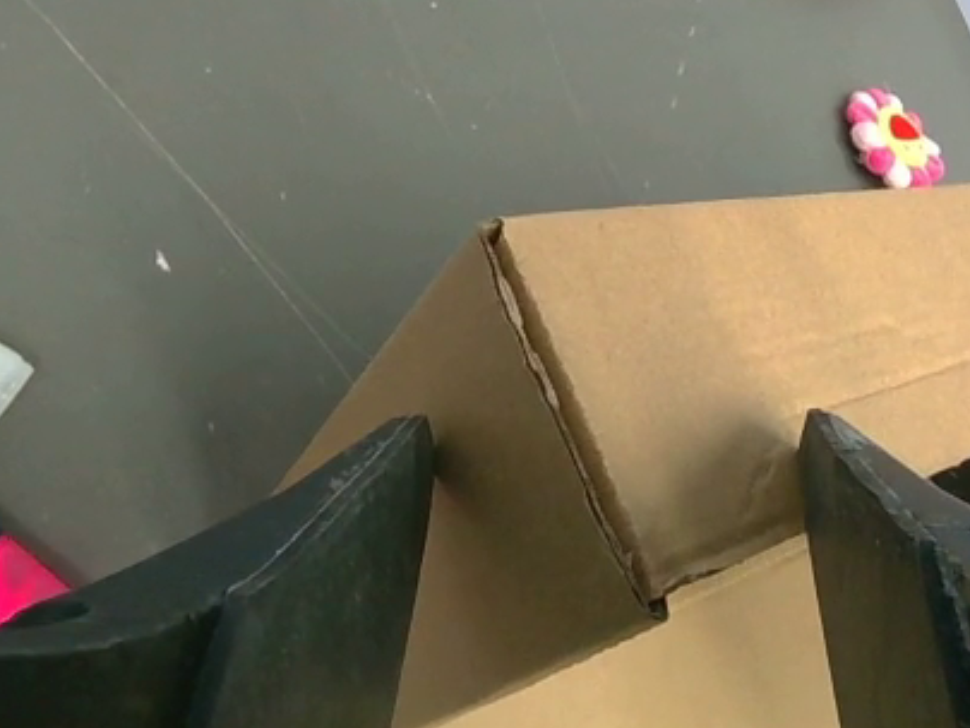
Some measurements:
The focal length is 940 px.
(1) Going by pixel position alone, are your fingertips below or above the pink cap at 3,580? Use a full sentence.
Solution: In the image, the fingertips are above the pink cap at 3,580.
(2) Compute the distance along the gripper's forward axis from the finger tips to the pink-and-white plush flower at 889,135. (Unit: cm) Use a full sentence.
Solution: For the fingertips to be even with the pink-and-white plush flower at 889,135, the arm must advance 33.3 cm.
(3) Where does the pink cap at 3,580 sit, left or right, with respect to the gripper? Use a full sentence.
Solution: Horizontally, the pink cap at 3,580 is offset from the gripper to the left.
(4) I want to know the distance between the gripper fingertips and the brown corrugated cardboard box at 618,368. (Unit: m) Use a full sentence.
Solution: The separation between the fingertips and the brown corrugated cardboard box at 618,368 measures 0.016 m.
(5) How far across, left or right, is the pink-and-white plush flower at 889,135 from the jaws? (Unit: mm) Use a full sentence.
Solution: Taken left-right from the claw, the pink-and-white plush flower at 889,135 is located 154 mm right.
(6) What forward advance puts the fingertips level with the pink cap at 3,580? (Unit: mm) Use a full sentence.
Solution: Projected onto the approach axis, the distance from the fingertips to the pink cap at 3,580 comes to 11 mm.
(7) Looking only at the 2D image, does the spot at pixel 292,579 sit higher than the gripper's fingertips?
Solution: No.
